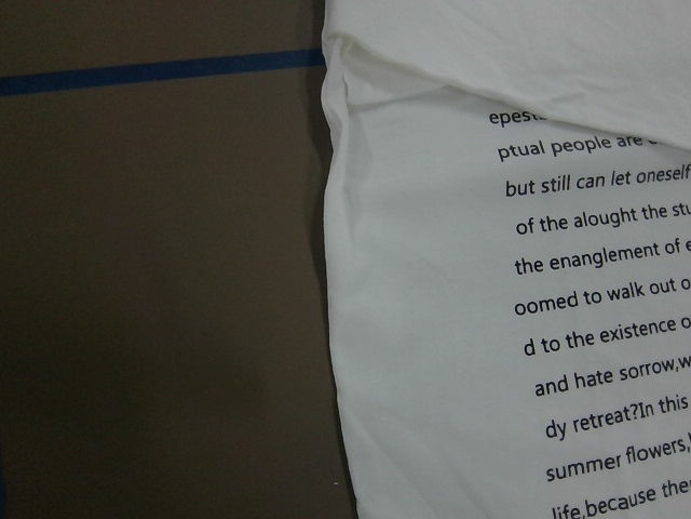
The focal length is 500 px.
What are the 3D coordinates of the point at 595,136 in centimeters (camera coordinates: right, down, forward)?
(15.0, -7.6, 30.2)

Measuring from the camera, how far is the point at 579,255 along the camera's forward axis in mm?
293

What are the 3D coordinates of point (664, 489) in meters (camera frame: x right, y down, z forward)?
(0.180, 0.128, 0.282)

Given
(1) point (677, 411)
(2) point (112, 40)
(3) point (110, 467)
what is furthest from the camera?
(1) point (677, 411)

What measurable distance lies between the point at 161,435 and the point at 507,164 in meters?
0.233

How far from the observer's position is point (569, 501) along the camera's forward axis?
10.64 inches

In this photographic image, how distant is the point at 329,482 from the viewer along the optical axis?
25.0 cm

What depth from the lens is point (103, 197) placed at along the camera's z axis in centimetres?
24.9

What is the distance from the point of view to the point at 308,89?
0.906ft

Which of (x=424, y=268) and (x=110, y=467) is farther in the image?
(x=424, y=268)

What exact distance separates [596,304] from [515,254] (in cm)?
5.7

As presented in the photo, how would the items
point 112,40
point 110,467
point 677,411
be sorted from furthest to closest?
point 677,411 → point 112,40 → point 110,467

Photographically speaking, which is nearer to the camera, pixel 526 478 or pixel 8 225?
pixel 8 225

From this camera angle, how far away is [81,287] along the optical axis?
9.52 inches

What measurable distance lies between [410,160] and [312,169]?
0.181 feet

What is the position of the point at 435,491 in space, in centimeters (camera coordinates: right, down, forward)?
(4.6, 11.7, 25.8)

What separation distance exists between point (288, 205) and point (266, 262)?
32 mm

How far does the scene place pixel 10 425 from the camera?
0.228m

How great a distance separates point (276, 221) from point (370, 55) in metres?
0.107

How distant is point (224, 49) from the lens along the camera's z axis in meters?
0.271

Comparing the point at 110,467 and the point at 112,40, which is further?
the point at 112,40

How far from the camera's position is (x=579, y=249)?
0.293 metres

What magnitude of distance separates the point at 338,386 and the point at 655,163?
0.777 feet
